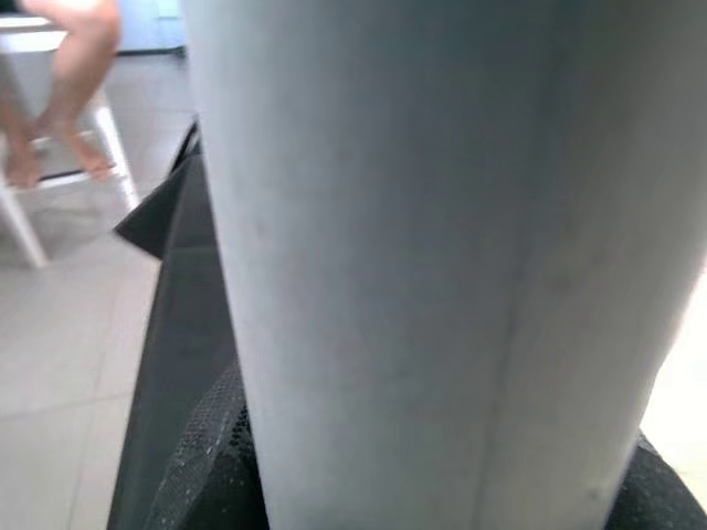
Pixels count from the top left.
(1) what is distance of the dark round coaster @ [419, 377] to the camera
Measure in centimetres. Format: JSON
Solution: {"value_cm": null}
